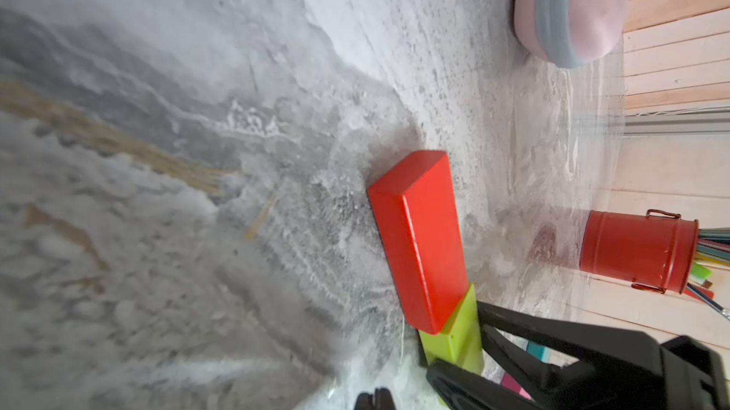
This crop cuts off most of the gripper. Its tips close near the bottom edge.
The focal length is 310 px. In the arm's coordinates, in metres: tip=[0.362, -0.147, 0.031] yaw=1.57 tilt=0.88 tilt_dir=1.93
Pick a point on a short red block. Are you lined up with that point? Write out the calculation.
Short red block: pixel (411, 196)
Where the gripper would land if lowered vertically: (341, 381)
Error right in the image ~ 0.013 m
Error up in the image ~ 0.059 m
Image right, in the arm's axes = (cos(yaw), sin(yaw)) = (cos(1.57), sin(1.57)) = (0.001, 1.000)
Image up, in the arm's axes = (-sin(yaw), cos(yaw)) = (-1.000, 0.001)
Move = error right * image right + error up * image up = 0.013 * (0.001, 1.000) + 0.059 * (-1.000, 0.001) = (-0.059, 0.013) m
Target = tip + move = (0.362, -0.147) + (-0.059, 0.013) = (0.303, -0.134) m
Distance to move = sqrt((-0.059)**2 + 0.013**2) = 0.060 m
Lined up (within 0.02 m)? 0.060 >= 0.02, so no
